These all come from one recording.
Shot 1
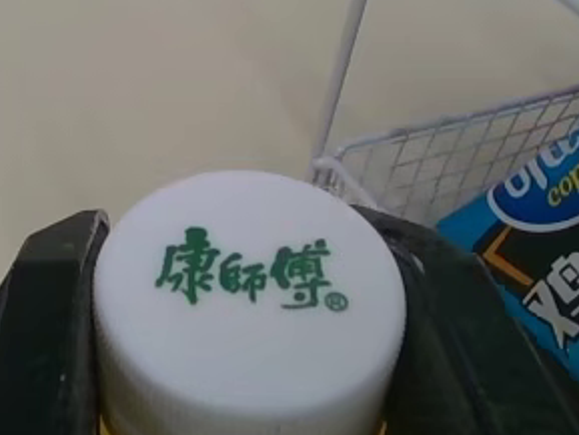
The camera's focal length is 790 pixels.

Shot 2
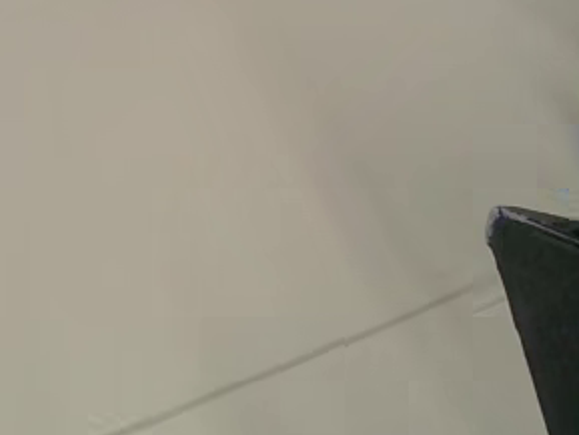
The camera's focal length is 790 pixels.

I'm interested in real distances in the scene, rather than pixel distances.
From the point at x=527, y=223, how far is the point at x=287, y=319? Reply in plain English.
They're about 25.8 cm apart.
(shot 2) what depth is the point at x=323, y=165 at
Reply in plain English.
Approximately 40.2 cm.
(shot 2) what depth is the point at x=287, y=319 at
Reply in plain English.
Close to 35.3 cm.
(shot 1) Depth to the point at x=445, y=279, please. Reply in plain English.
The point at x=445, y=279 sits about 7.9 cm away.
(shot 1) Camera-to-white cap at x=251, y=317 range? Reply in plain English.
The depth is 7.4 cm.
